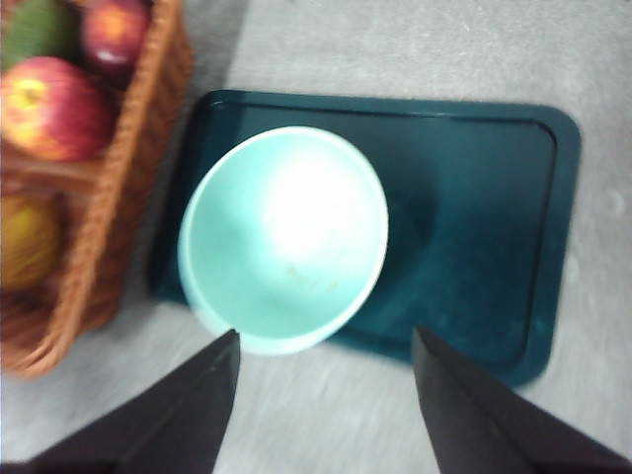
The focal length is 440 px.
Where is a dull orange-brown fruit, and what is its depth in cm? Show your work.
Location: (25, 238)
Opposite edges: (29, 286), (32, 197)
Size in pixels = sqrt((32 - 29)^2 + (286 - 197)^2) = 89 px
True size ≈ 6.5 cm
Distance from the camera = focal length * true size / size in pixels = 440 * 6.5 / 89 = 32.1 cm
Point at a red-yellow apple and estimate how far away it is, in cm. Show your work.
Location: (49, 110)
Opposite edges: (58, 58), (58, 160)
Size in pixels = 160 - 58 = 102 px
True size ≈ 6.9 cm
Distance from the camera = focal length * true size / size in pixels = 440 * 6.9 / 102 = 29.8 cm
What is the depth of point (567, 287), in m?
0.24
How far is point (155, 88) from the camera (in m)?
0.30
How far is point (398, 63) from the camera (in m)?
0.30
